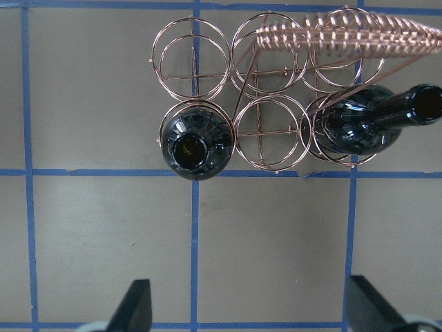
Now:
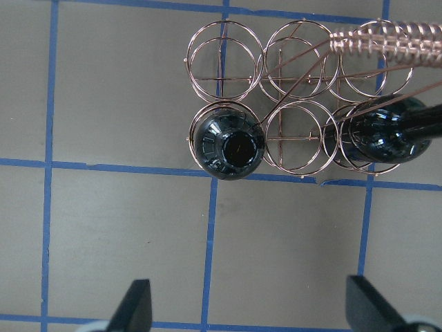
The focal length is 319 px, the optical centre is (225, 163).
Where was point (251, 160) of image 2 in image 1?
[202, 161]
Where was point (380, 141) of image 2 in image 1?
[350, 133]
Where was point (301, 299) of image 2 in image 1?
[290, 294]
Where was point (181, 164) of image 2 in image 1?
[161, 164]
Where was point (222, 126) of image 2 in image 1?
[186, 126]
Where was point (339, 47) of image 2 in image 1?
[266, 43]
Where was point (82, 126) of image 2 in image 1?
[60, 132]
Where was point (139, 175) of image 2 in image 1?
[119, 178]
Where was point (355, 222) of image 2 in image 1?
[340, 214]
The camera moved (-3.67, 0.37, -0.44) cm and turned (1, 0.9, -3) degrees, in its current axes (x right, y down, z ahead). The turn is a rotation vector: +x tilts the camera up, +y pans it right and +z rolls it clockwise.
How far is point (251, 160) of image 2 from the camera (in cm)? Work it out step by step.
Same point in image 1: (202, 161)
Lens distortion: small
With the camera's turn undone = (202, 161) rotated by (-1, -0.9, 3) degrees = (197, 165)
Shift in x = 197 - 251 = -54 px
Pixels from centre = 197 - 225 = -28 px
Depth = (focal length * move right - pixels from centre * move ahead) / shift = (319 * (-3.67) - (-28) * (-0.44)) / (-54) = (-1170.73 - 12.32) / (-54) = -1183.05 / (-54) = 21.9 cm
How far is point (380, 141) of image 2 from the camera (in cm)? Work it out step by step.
Same point in image 1: (350, 133)
Lens distortion: small
With the camera's turn undone = (350, 133) rotated by (-1, -0.9, 3) degrees = (345, 145)
Shift in x = 345 - 380 = -35 px
Pixels from centre = 345 - 225 = 120 px
Depth = (focal length * move right - pixels from centre * move ahead) / shift = (319 * (-3.67) - 120 * (-0.44)) / (-35) = (-1170.73 - (-52.8)) / (-35) = -1117.93 / (-35) = 31.9 cm
